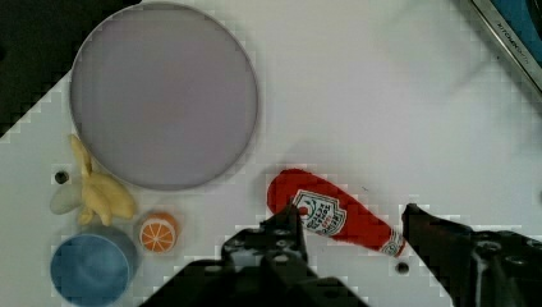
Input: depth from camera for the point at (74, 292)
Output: About 50.8cm.
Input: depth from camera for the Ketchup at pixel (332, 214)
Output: About 50.8cm.
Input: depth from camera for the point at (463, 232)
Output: About 13.6cm.
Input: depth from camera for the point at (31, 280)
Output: About 52.7cm.
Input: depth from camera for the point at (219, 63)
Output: About 51.9cm.
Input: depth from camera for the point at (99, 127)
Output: About 51.4cm.
